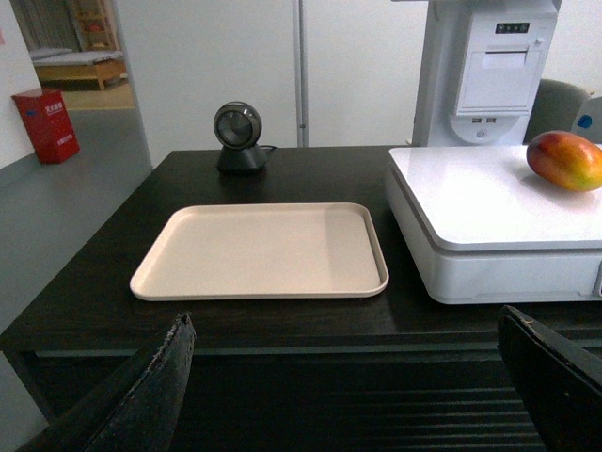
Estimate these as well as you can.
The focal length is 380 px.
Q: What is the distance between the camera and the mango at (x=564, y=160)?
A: around 42.7 cm
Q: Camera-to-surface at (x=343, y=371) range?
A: around 39.4 cm
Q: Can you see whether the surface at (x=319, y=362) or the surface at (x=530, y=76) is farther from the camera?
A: the surface at (x=530, y=76)
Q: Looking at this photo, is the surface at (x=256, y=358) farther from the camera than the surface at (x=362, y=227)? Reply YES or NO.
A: NO
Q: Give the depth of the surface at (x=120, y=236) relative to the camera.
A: around 55.6 cm
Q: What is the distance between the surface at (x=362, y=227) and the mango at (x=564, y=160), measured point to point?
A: around 25.7 cm
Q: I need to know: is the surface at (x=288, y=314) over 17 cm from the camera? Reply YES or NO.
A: YES
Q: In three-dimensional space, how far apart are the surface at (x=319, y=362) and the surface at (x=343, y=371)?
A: around 2.8 cm
